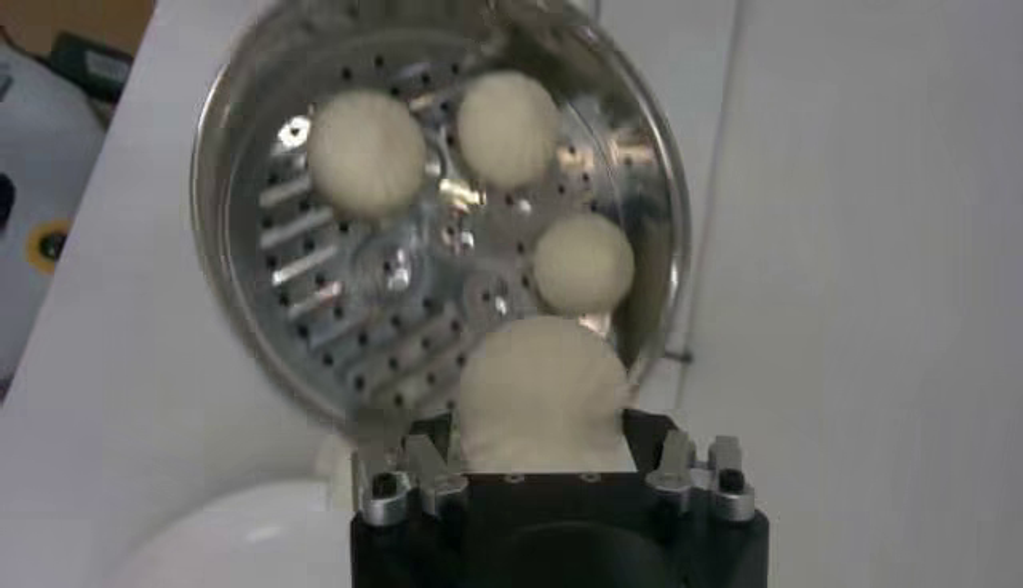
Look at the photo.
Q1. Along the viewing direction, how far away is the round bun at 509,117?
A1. approximately 13.7 inches

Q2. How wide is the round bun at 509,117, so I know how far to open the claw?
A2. approximately 2.7 inches

